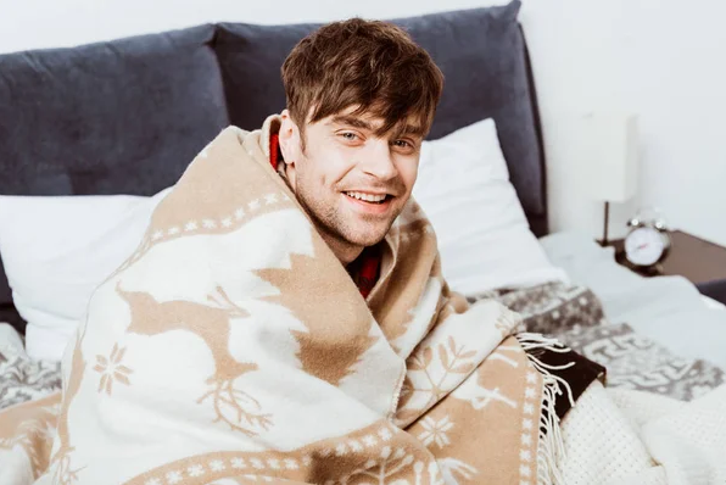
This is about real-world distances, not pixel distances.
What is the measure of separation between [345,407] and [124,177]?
0.94 metres

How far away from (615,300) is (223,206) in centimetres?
114

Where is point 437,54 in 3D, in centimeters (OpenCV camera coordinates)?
(20, -51, 197)

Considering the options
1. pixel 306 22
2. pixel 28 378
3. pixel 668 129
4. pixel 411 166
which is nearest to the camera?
pixel 411 166

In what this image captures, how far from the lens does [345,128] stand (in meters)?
1.08

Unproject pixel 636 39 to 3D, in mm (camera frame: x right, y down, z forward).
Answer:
(872, -646, 2316)

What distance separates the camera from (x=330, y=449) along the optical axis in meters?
0.96

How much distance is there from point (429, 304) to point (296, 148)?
35cm

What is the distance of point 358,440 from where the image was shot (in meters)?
0.98

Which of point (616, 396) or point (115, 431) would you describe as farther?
point (616, 396)

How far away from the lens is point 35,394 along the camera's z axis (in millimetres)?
1318

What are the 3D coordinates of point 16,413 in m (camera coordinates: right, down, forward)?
(-0.57, 0.28, 1.20)

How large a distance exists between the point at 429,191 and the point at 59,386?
3.14 feet

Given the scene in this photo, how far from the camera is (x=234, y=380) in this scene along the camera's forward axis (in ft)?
3.00

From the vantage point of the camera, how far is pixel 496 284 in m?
1.75

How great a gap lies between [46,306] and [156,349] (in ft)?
2.31

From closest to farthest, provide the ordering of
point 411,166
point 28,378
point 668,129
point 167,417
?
point 167,417 → point 411,166 → point 28,378 → point 668,129

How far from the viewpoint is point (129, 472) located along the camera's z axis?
2.82ft

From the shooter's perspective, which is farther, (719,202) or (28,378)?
(719,202)

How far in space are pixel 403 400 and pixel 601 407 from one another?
31cm

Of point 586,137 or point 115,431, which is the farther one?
point 586,137

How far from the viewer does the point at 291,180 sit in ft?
3.81

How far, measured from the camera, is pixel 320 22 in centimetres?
197
